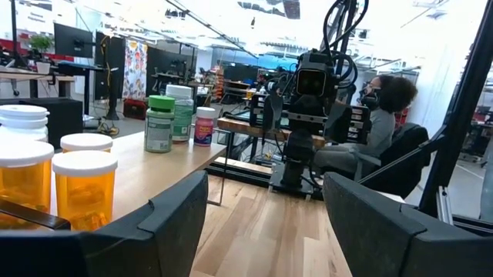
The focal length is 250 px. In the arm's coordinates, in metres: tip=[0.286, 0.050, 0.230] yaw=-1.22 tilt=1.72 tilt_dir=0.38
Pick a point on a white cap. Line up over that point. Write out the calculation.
White cap: pixel (78, 164)
Spot straight below the gripper: below the picture
Error right in the picture ≈ -0.142 m
Error up in the picture ≈ 0.085 m
Picture right, in the arm's axes = (cos(yaw), sin(yaw)) = (cos(-1.22), sin(-1.22)) = (0.344, -0.939)
Picture up, in the arm's axes = (-sin(yaw), cos(yaw)) = (0.939, 0.344)
Move = error right × picture right + error up × picture up = -0.142 × (0.344, -0.939) + 0.085 × (0.939, 0.344) = (0.031, 0.163) m
New position = tip + move = (0.286, 0.050) + (0.031, 0.163) = (0.317, 0.213) m
Length of the move = √(0.031² + 0.163²) = 0.166 m
Lined up before the move (within 0.02 m)? 0.166 ≥ 0.02, so no
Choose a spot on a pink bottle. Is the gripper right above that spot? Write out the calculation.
Pink bottle: pixel (206, 112)
Spot straight below the gripper: below the picture
Error right in the picture ≈ -0.098 m
Error up in the picture ≈ 0.407 m
Picture right, in the arm's axes = (cos(yaw), sin(yaw)) = (cos(-1.22), sin(-1.22)) = (0.344, -0.939)
Picture up, in the arm's axes = (-sin(yaw), cos(yaw)) = (0.939, 0.344)
Move = error right × picture right + error up × picture up = -0.098 × (0.344, -0.939) + 0.407 × (0.939, 0.344) = (0.348, 0.232) m
New position = tip + move = (0.286, 0.050) + (0.348, 0.232) = (0.634, 0.282) m
Length of the move = √(0.348² + 0.232²) = 0.418 m
Lined up (within 0.02 m)? 0.418 ≥ 0.02, so no
